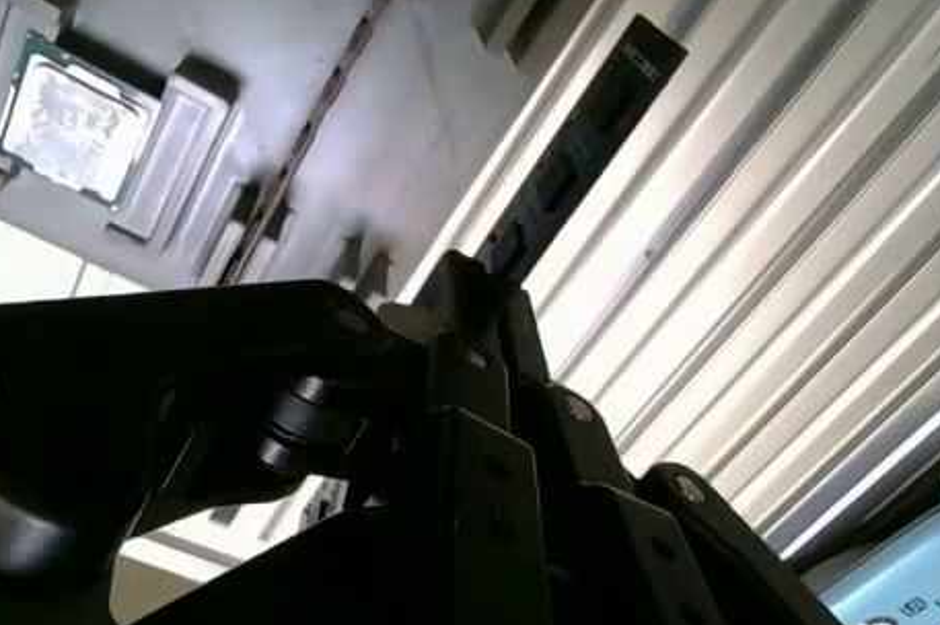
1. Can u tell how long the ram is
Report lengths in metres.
0.049
